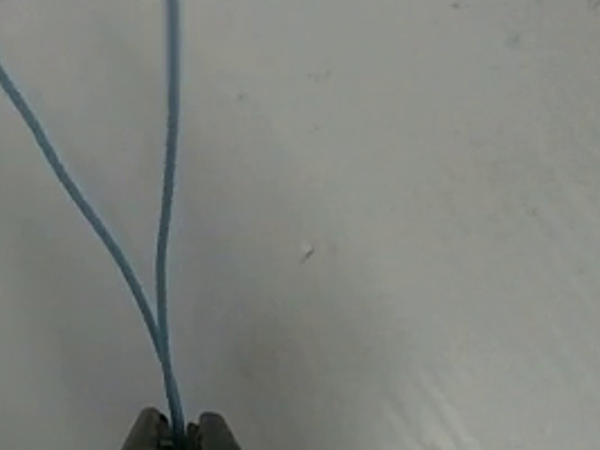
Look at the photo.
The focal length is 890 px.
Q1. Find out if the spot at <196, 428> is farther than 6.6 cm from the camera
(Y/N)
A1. Y

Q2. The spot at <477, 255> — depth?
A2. Close to 19.8 cm.

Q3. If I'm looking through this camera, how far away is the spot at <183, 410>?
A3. I'd estimate 19.1 cm.

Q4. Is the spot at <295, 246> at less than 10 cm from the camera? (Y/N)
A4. N

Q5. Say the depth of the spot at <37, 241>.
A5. Roughly 19.8 cm.

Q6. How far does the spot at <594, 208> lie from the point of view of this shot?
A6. Roughly 20.0 cm from the viewpoint.

